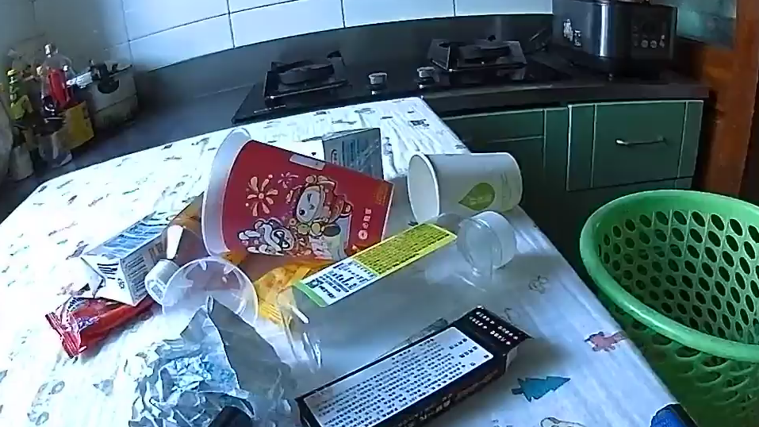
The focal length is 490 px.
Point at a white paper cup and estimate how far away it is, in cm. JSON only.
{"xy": [465, 194], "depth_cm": 39.0}
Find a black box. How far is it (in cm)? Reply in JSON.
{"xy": [414, 389], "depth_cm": 24.2}
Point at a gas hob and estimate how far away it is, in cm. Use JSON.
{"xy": [410, 75], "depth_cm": 109.0}
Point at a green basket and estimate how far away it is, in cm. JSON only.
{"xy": [719, 290], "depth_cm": 51.8}
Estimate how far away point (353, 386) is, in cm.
24.5
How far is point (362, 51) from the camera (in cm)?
129.0
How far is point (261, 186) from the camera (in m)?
0.283
